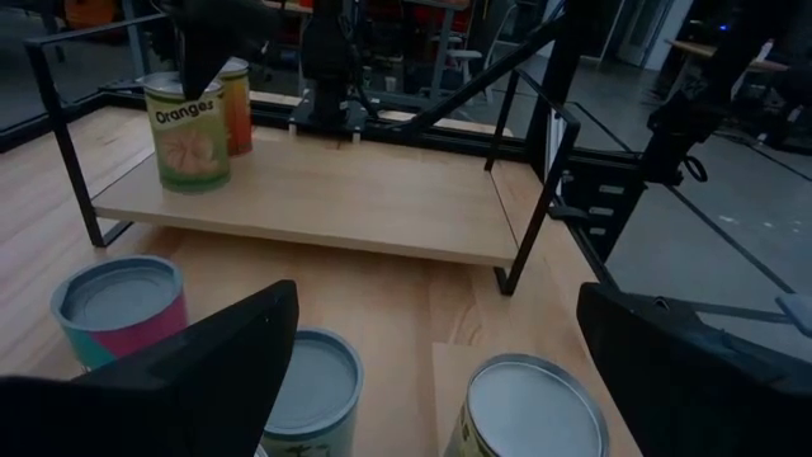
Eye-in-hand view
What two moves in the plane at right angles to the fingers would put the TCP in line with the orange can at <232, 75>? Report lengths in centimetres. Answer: The sideways and vertical offset from the gripper's axis to the orange can at <232, 75> is 19.6 cm to the left and 6.4 cm up.
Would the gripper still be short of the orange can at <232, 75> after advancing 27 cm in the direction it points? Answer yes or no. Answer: Yes
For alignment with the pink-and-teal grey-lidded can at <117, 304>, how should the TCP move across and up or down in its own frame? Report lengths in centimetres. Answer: The sideways and vertical offset from the gripper's axis to the pink-and-teal grey-lidded can at <117, 304> is 18.0 cm to the left and 6.4 cm down.
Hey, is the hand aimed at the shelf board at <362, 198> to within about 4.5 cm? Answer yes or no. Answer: No
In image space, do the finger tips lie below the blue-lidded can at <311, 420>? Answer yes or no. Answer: No.
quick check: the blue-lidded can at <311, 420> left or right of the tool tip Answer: To bring the tool in line with the blue-lidded can at <311, 420>, nudge it left.
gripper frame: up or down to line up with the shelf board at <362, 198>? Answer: In the end effector's frame, pointing straight at the shelf board at <362, 198> requires the gripper to move down.
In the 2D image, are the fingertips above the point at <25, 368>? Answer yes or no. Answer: Yes.
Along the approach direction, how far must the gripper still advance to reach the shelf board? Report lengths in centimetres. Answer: Counting only the direction the gripper points, the shelf board is ahead of the jaw tips by 33.2 cm.
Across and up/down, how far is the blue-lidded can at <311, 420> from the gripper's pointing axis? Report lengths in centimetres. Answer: To line the gripper up with the blue-lidded can at <311, 420> in its own frame, it should move 5.2 cm to the left and 8.0 cm down.
